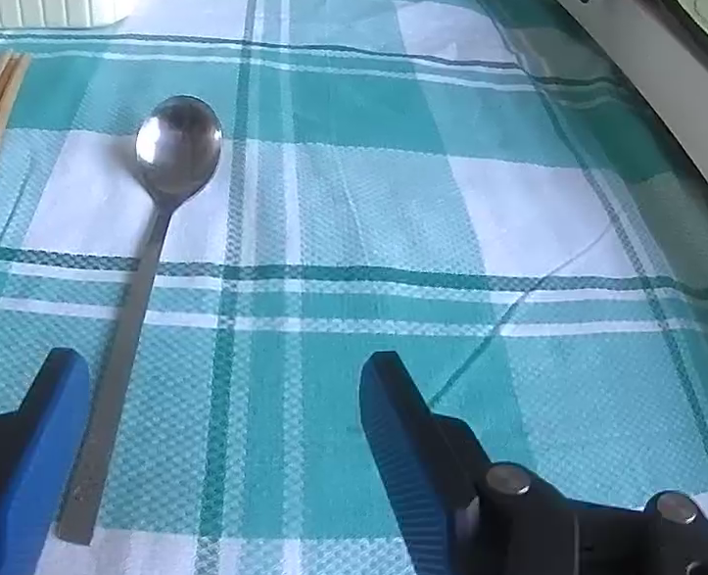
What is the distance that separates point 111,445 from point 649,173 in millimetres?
293

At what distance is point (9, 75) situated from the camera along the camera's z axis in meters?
0.26

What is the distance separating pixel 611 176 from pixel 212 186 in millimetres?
204

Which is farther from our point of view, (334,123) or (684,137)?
(684,137)

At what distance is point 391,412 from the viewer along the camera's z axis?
10.5 cm

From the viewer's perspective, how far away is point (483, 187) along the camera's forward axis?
0.27 metres

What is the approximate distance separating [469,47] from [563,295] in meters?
0.20

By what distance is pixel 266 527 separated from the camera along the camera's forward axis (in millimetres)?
153

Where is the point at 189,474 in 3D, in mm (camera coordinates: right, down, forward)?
(-43, 53, 158)

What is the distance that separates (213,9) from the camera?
344mm

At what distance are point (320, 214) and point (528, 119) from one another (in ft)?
0.49

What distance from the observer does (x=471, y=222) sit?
250 millimetres

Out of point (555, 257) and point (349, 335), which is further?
point (555, 257)

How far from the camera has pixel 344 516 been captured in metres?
0.16

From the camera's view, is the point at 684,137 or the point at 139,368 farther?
the point at 684,137

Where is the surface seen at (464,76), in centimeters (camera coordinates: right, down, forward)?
(6.9, -12.0, 33.6)

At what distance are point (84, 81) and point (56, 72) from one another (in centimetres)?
2.0

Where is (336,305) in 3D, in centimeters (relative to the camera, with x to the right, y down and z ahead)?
(-0.6, 0.6, 20.9)

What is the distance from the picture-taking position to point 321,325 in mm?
202

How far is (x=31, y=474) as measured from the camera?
0.08m

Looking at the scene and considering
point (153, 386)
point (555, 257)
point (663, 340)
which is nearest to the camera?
point (153, 386)

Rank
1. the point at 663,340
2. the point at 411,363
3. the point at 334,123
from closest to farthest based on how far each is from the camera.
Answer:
the point at 411,363 < the point at 663,340 < the point at 334,123

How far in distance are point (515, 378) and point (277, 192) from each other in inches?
4.67
